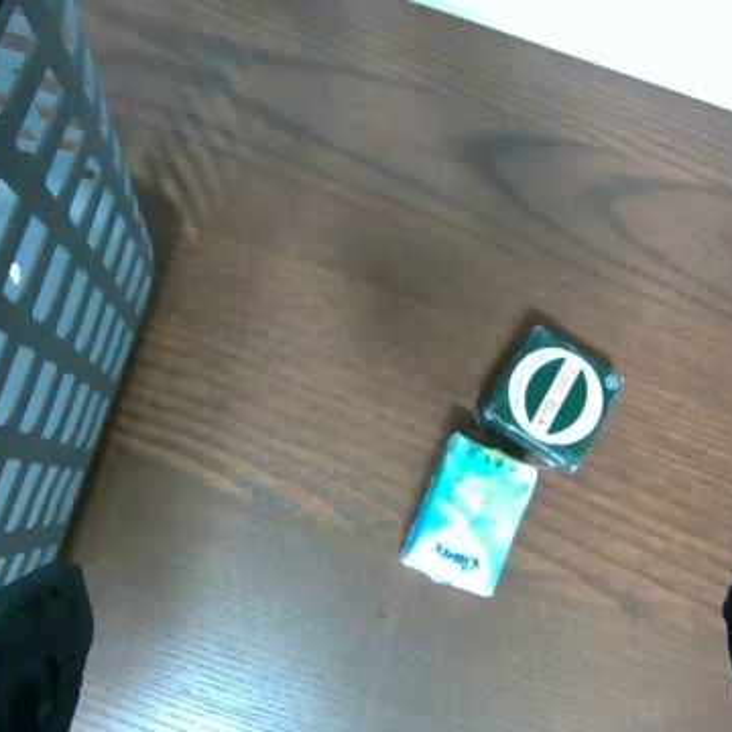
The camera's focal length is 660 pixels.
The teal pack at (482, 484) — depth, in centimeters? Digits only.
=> 35.5
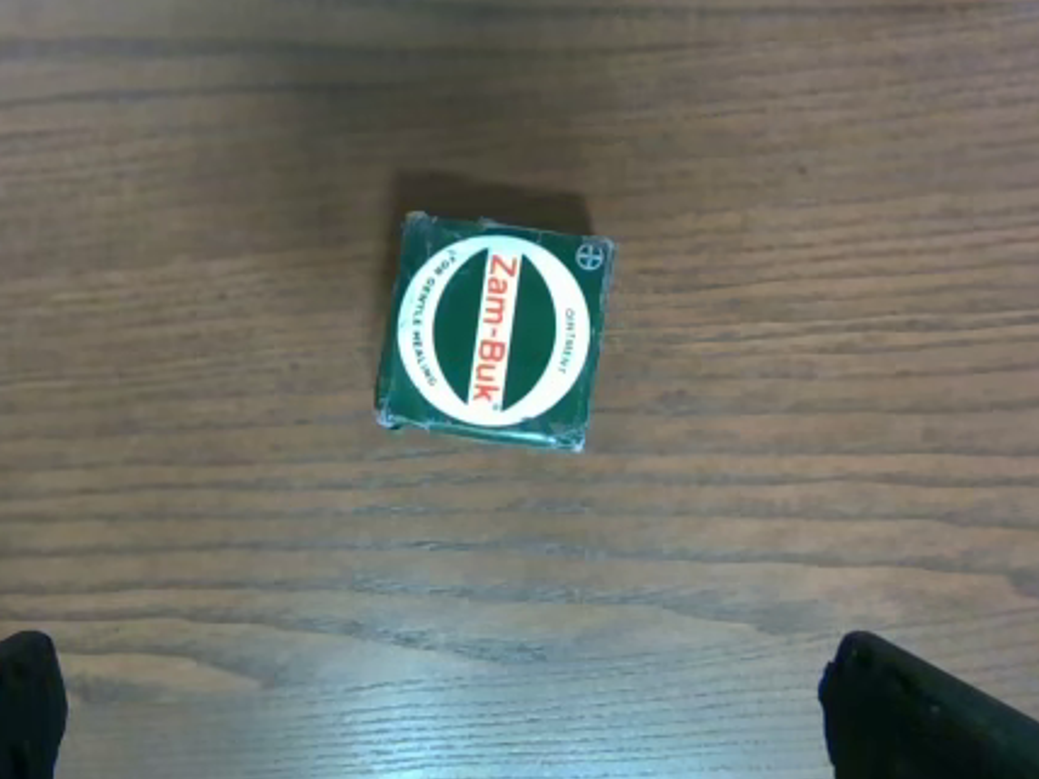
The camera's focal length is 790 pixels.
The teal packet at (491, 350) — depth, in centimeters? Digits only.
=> 23.0
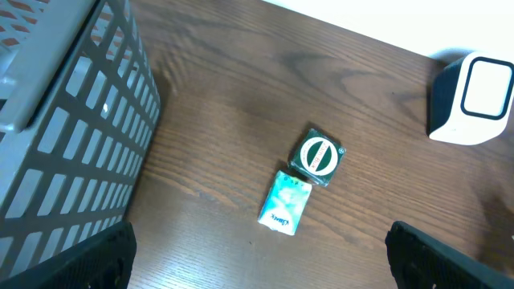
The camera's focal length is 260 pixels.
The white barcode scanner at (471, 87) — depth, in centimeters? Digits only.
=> 37.0
